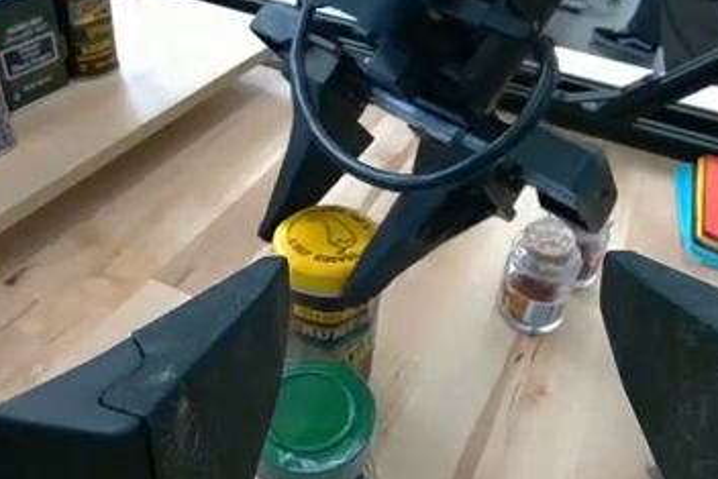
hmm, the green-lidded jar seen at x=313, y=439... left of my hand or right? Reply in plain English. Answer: From what I can see, left.
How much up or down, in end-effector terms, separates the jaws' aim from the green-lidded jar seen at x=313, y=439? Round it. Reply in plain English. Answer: I'd say 10 centimeters down.
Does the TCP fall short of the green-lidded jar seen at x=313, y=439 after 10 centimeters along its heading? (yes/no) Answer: No
